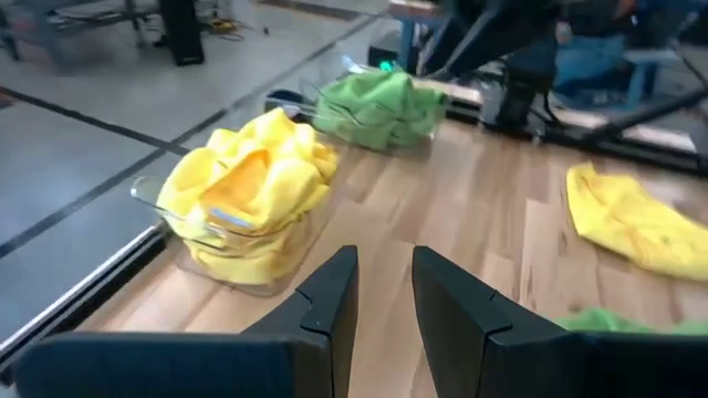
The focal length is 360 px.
Which is the more faraway one, the yellow towel at pixel (254, 177) or the green towel at pixel (382, 114)?
(A) the yellow towel
(B) the green towel
=> B
How long is the green towel at pixel (382, 114) please?
(A) 0.20 m
(B) 0.28 m
=> A
Kindly provide the distance between the green towel at pixel (382, 114) and the yellow towel at pixel (254, 177).
(A) 0.44 m
(B) 0.19 m
(C) 0.29 m
=> C
Looking at the green towel at pixel (382, 114), how wide is it?
(A) 0.09 m
(B) 0.20 m
(C) 0.14 m
(D) 0.30 m
=> C
